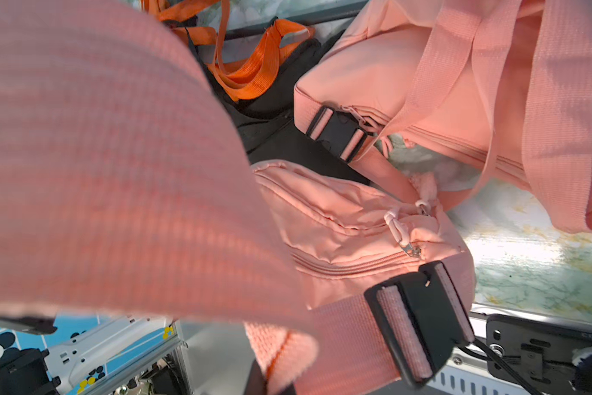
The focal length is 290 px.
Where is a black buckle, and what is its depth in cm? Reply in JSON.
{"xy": [337, 134], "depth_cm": 36.3}
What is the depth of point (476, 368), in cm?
32.4
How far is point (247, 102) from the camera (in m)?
0.43
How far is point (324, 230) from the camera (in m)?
0.28
